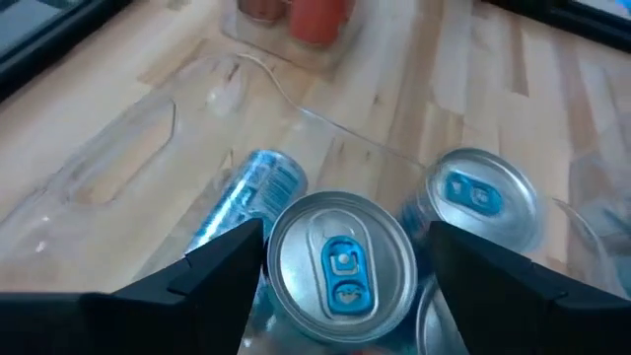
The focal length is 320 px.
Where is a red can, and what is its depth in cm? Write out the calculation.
Location: (318, 16)
Edge pixels: (290, 23), (345, 23)
Size in pixels = 345 - 290 = 55 px
Physical size ≈ 6.1 cm
Depth = focal length · physical size / size in pixels = 320 · 6.1 / 55 = 35.5 cm
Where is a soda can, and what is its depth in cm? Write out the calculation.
Location: (340, 272)
Edge pixels: (267, 279), (414, 262)
Size in pixels = √((414 - 267)² + (279 - 262)²) = 148 px
Physical size ≈ 4.9 cm
Depth = focal length · physical size / size in pixels = 320 · 4.9 / 148 = 10.6 cm
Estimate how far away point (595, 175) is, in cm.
35.8
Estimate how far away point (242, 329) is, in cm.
8.7
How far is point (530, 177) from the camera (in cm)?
33.6
